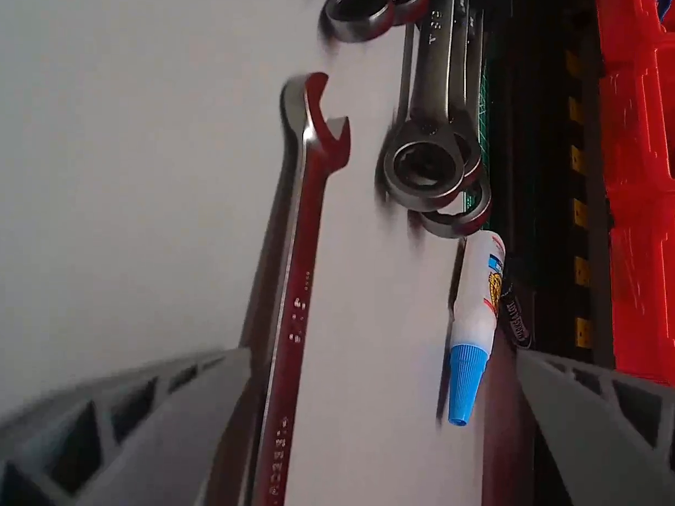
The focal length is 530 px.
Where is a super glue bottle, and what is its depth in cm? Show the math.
Position in the image: (480, 277)
Opposite edges: (457, 425), (488, 229)
Size in the image = √((488 - 457)² + (425 - 229)²) = 198 px
Real size ≈ 10.7 cm
Depth = focal length · real size / size in the image = 530 · 10.7 / 198 = 28.6 cm
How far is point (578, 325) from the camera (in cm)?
53.0
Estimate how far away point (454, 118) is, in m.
0.24
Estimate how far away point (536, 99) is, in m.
0.58
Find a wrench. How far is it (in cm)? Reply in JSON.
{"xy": [422, 164], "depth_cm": 20.8}
